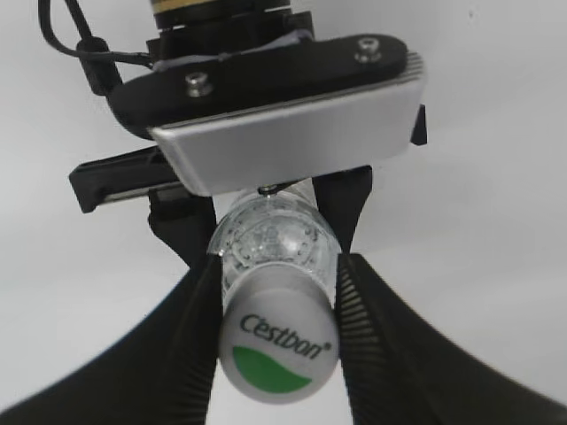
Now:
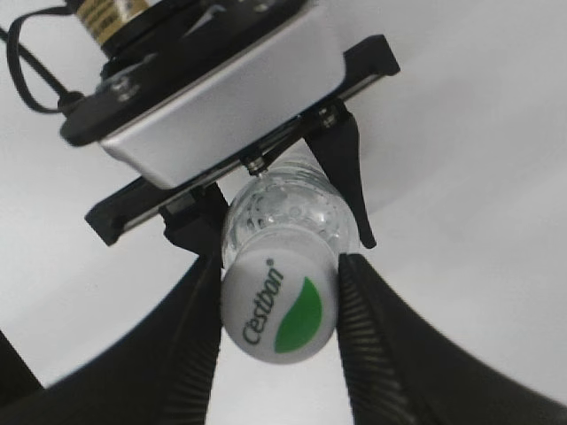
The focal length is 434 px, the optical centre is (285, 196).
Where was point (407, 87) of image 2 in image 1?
[419, 158]
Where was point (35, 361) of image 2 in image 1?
out of view
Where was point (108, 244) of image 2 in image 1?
[84, 211]
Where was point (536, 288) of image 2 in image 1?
hidden
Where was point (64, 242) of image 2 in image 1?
[27, 184]
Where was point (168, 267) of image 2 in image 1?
[127, 247]
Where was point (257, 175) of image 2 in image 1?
[265, 195]
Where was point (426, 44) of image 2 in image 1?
[450, 126]
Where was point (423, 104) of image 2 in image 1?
[427, 180]
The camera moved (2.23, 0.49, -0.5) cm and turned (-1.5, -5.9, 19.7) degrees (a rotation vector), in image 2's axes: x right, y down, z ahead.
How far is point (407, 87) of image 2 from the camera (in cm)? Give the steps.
In image 1: (419, 158)
Lens distortion: small
Without the rotation = (419, 158) rotated by (1.5, 5.9, -19.7) degrees = (446, 93)
Parallax in x = 446 - 407 = 39 px
Pixels from centre = 446 - 285 = 161 px
Depth = (focal length * move right - pixels from centre * move ahead) / parallax = (434 * 2.23 - 161 * (-0.5)) / 39 = (967.82 - (-80.5)) / 39 = 1048.32 / 39 = 26.9 cm
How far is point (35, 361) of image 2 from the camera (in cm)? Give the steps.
In image 1: out of view, so can't triangulate
Depth ~ 31.2 cm
